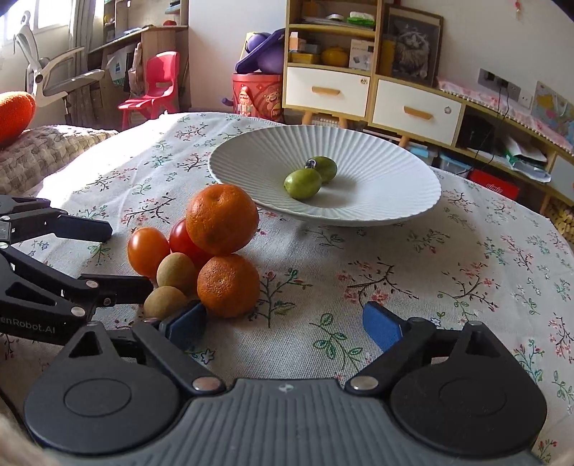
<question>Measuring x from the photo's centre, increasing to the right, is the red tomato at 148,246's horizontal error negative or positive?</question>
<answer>negative</answer>
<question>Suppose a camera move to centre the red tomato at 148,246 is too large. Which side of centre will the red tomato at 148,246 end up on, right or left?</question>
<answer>right</answer>
